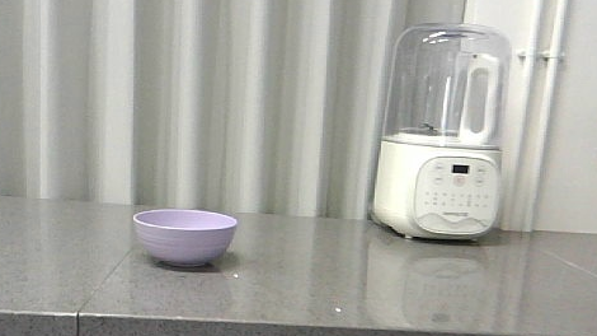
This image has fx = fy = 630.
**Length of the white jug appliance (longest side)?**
about 363mm

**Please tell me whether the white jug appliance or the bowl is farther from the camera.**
the white jug appliance

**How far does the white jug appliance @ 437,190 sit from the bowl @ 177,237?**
about 485mm

